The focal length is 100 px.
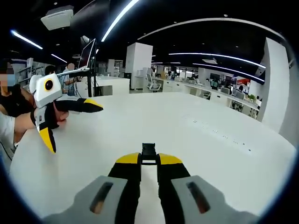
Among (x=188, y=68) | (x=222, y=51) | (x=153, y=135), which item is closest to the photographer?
(x=153, y=135)

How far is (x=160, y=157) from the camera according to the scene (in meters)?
0.097

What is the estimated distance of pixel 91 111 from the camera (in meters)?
0.174

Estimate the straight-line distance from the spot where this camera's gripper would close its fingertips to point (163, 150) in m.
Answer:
0.066

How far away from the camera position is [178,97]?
68.6cm

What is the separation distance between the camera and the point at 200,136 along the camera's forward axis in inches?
9.31

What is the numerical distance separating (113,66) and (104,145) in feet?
18.533

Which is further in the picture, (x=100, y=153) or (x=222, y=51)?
(x=222, y=51)

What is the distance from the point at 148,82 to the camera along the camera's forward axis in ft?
10.856

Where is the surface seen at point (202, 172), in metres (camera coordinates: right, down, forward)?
(0.094, 0.106, 0.129)

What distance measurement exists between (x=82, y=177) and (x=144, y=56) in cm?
474.3

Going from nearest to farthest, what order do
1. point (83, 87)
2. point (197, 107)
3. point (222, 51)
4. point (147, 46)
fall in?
point (197, 107), point (83, 87), point (222, 51), point (147, 46)

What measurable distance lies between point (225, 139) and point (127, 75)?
4589 millimetres

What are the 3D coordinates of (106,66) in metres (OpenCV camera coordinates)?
(-2.354, -2.532, 4.697)

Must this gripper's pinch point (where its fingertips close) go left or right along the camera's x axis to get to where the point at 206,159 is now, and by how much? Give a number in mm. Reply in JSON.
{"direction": "right", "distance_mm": 104}

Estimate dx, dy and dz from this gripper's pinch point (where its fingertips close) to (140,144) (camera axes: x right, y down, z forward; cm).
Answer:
(-3.0, 1.3, 7.3)

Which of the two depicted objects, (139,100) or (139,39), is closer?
(139,100)

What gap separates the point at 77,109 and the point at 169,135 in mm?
220

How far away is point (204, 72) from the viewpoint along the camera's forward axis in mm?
4238

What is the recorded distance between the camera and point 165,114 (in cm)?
35.8

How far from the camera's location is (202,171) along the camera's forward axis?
0.433ft

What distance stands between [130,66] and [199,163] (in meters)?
4.660

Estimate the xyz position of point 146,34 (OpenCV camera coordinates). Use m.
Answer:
(-0.126, -3.019, 2.979)

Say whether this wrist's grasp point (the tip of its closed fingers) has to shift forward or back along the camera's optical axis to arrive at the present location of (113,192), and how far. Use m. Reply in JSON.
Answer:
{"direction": "back", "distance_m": 0.086}

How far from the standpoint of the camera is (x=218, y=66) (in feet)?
12.415

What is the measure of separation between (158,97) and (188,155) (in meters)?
0.470

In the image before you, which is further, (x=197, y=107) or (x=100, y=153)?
(x=197, y=107)
